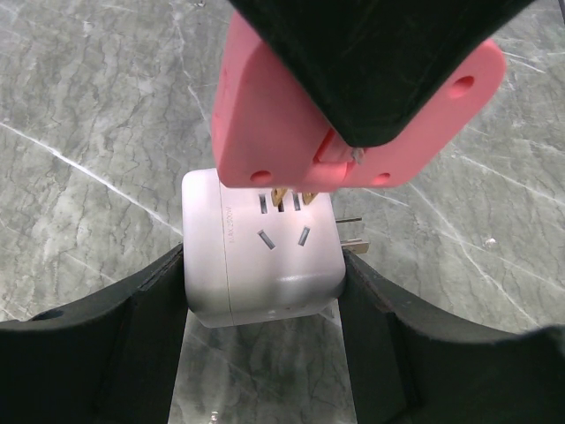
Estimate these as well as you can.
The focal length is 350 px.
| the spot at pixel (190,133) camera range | 21.4 cm |
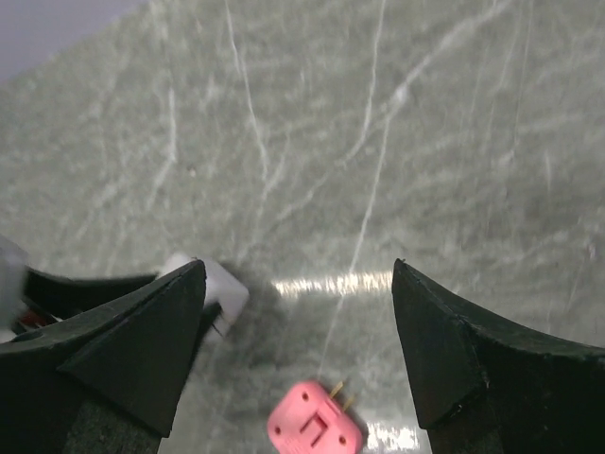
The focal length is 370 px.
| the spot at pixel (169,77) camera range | 46.6 cm |
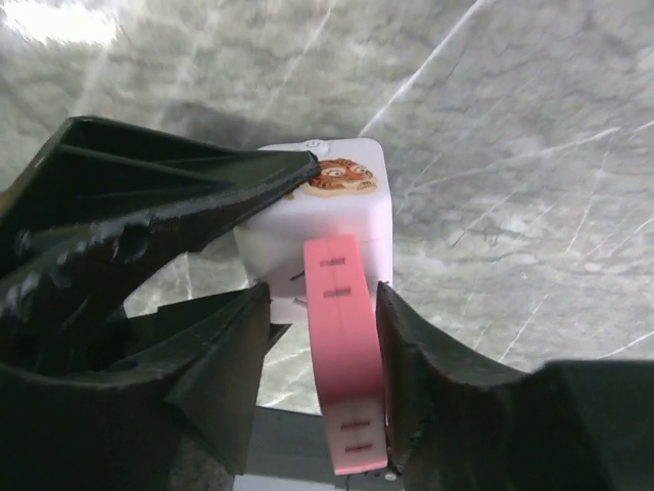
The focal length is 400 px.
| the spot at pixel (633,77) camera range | 15.8 cm |
